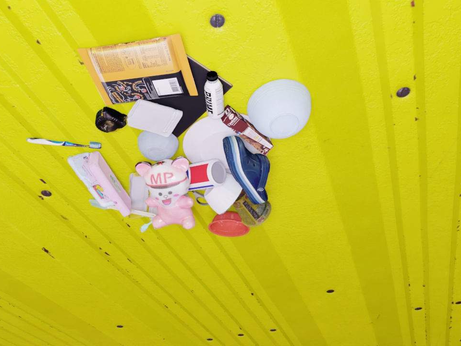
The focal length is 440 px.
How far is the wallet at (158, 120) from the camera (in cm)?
103.5
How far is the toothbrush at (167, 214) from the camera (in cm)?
127.1
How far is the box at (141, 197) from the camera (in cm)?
127.7
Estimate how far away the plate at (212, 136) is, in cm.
114.0
